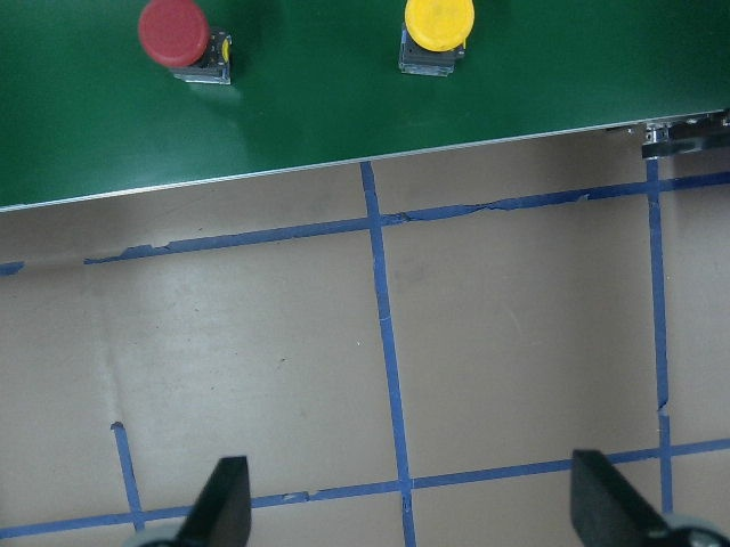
Operator: To switch this shot from landscape to portrait, suppose you rotate it a quarter turn to the left, counterclockwise. Would the yellow button at pixel (x=439, y=25) then sit below or above the red button at pixel (x=173, y=29)?
Robot: above
Operator: A vertical partition drawn in the image halfway between the red button at pixel (x=173, y=29) and the yellow button at pixel (x=439, y=25) splits the picture in two. Which part holds the yellow button at pixel (x=439, y=25): left or right?
Robot: right
